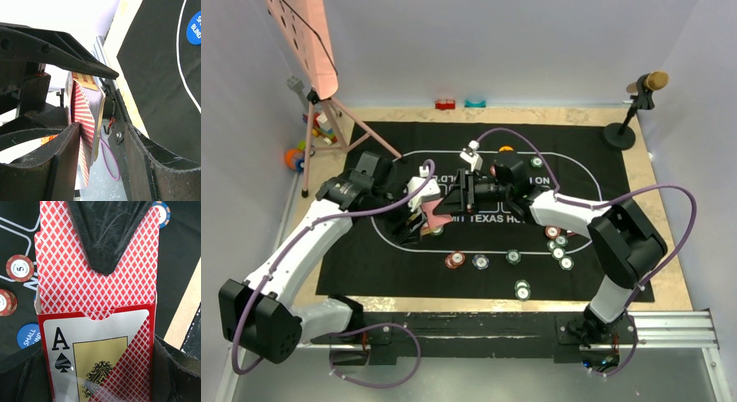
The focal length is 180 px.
sensor-to-red card box at pixel (97, 360) distance (mm)	101
nearest to cam (the spot at (111, 264)|the blue small-blind button at pixel (29, 335))	spot at (111, 264)
distance from camera to the spot at (65, 386) (mm)	104
measured depth of the spot at (55, 249) (mm)	89
